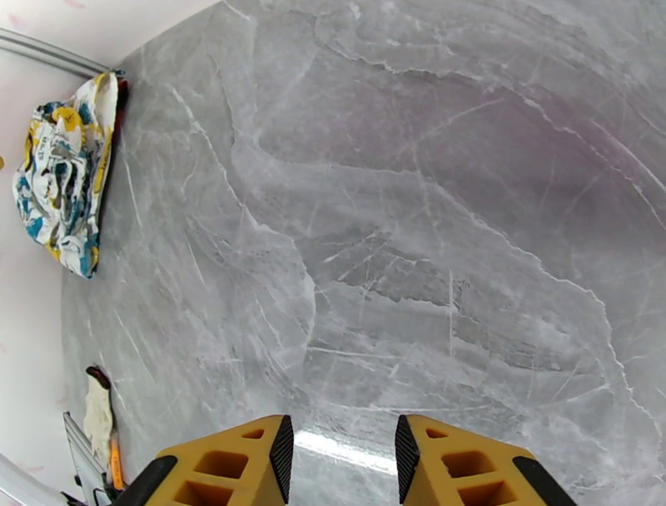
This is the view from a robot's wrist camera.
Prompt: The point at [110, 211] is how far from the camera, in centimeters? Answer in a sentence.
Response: The point at [110, 211] sits 39.2 cm from the camera.

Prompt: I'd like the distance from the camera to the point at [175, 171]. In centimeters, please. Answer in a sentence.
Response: The point at [175, 171] lies at roughly 32.6 cm from the camera.

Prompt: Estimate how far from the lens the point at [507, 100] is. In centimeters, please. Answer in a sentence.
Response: The point at [507, 100] appears at a camera distance of 19.0 cm.

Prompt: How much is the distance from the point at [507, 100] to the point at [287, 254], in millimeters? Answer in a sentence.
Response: distance from the point at [507, 100] to the point at [287, 254] is roughly 187 mm

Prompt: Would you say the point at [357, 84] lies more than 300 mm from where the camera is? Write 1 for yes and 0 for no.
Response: 0

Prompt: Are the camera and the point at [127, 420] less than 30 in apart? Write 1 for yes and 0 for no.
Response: 1

